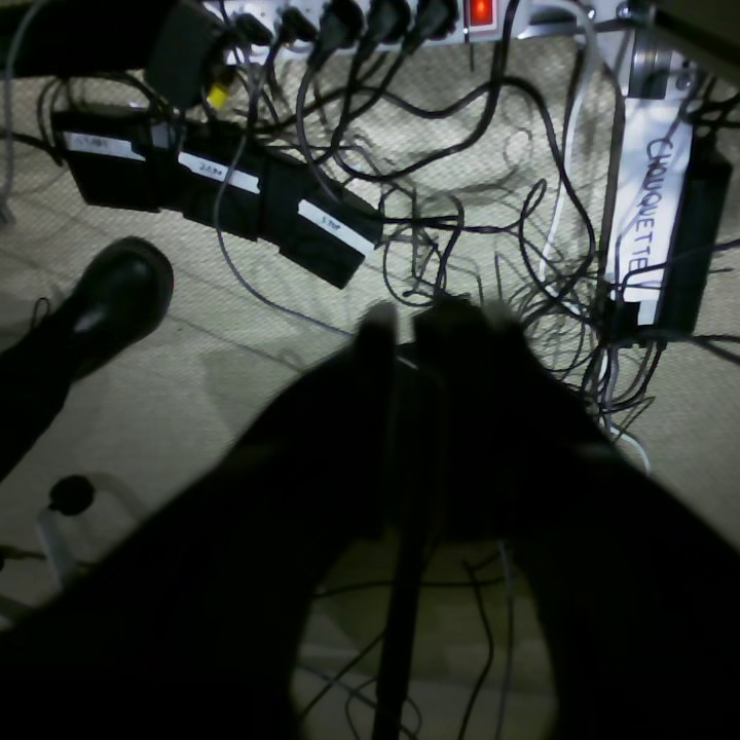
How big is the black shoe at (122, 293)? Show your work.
Actual span ~ 16.3 cm
Endpoints: (69, 330), (168, 262)
Apparent span = sqrt((168 - 69)**2 + (330 - 262)**2) = 120 px
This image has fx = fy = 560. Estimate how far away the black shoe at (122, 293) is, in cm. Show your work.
Depth = focal length * actual span / apparent span = 560 * 16.3 / 120 = 76.1 cm
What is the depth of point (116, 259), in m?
0.743
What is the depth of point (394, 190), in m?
0.655
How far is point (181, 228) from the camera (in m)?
0.756
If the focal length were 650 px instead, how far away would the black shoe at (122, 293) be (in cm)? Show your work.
Depth = focal length * actual span / apparent span = 650 * 16.3 / 120 = 88.3 cm
